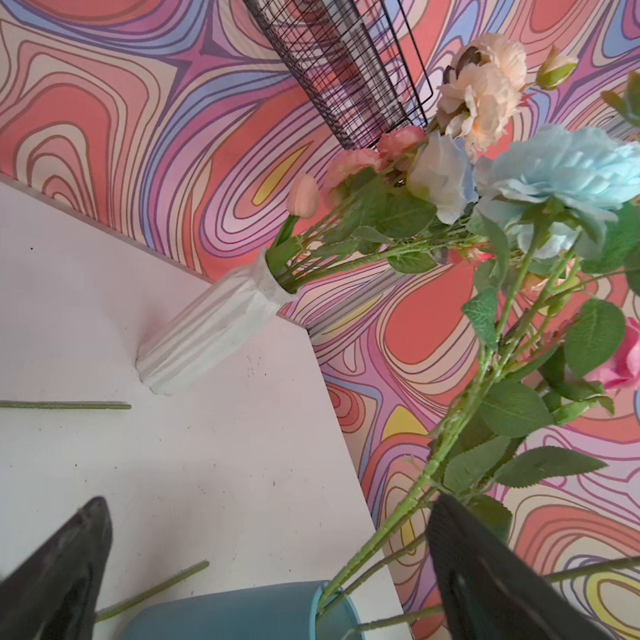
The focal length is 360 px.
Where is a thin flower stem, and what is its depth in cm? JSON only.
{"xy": [198, 567], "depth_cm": 42.0}
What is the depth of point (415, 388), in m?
0.854
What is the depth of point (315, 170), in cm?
66.7
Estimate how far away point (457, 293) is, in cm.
85.3
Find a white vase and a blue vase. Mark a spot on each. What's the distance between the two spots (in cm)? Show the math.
White vase: at (222, 318), depth ≈ 42.4 cm
Blue vase: at (272, 612), depth ≈ 25.1 cm
Difference across the image ≈ 19.9 cm
Depth difference = 42.4 - 25.1 = 17.3 cm
Straight-line distance = √(difference across the image² + depth difference²) = √(19.9² + 17.3²) = 26.4 cm
